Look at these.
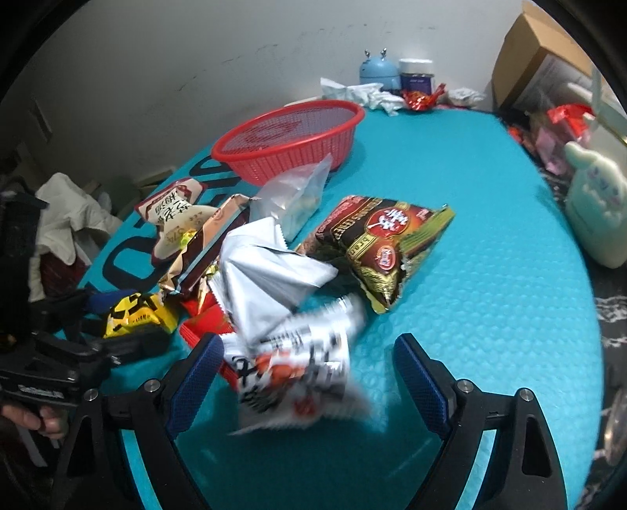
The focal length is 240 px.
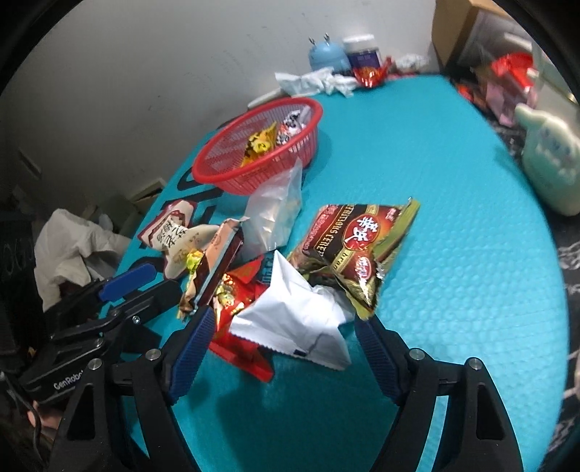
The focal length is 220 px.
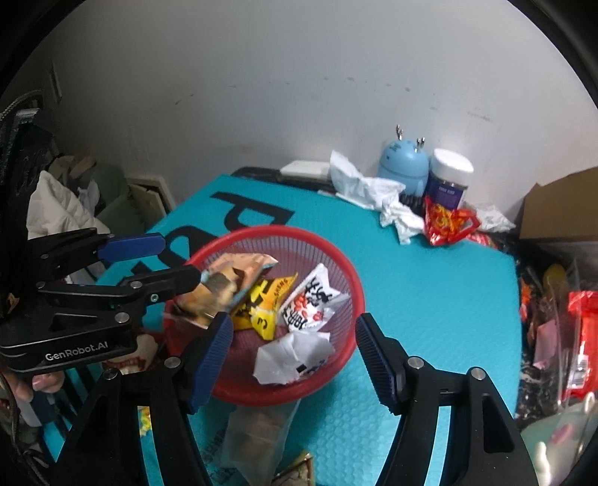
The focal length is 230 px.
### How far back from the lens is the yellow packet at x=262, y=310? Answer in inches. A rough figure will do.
Approx. 8 inches.

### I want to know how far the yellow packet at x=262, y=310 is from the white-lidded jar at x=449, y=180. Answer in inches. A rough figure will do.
Approx. 12 inches.

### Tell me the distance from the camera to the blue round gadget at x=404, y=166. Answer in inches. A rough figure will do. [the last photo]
Approx. 12 inches.

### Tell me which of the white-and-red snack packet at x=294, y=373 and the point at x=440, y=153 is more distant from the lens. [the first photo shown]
The point at x=440, y=153.

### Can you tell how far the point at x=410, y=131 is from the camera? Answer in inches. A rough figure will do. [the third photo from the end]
Approx. 11 inches.

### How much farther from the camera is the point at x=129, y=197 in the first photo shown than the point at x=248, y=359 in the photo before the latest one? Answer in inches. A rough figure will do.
31 inches.

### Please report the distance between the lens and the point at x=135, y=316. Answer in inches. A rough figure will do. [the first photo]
Approx. 5 inches.

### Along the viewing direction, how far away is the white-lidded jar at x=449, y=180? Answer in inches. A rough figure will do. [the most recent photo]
Approx. 11 inches.

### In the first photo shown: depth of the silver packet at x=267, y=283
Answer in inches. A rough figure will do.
Approx. 4 inches.

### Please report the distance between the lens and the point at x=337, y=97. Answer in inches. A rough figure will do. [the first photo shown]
Approx. 15 inches.

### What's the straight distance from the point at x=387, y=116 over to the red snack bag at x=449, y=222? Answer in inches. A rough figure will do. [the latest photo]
Approx. 8 inches.

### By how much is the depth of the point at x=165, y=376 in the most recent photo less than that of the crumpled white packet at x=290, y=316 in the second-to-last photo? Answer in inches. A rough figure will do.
2 inches.

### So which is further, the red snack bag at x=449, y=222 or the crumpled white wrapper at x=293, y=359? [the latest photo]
The red snack bag.

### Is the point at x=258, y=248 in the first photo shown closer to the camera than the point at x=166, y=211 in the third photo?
Yes.

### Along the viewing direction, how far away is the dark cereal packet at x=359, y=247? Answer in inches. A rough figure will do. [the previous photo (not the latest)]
Approx. 4 inches.

